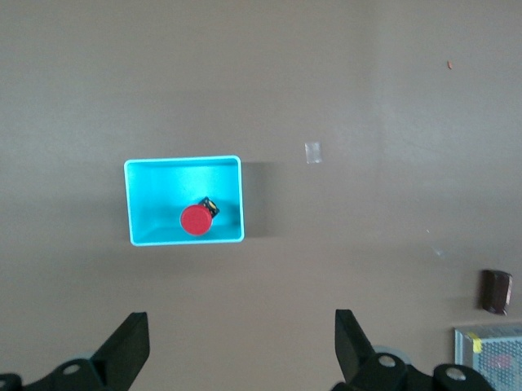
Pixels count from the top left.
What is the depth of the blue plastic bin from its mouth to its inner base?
about 7cm
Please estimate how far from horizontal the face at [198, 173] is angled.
about 1 degree
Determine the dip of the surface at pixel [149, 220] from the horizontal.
about 83 degrees
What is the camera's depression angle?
about 84 degrees
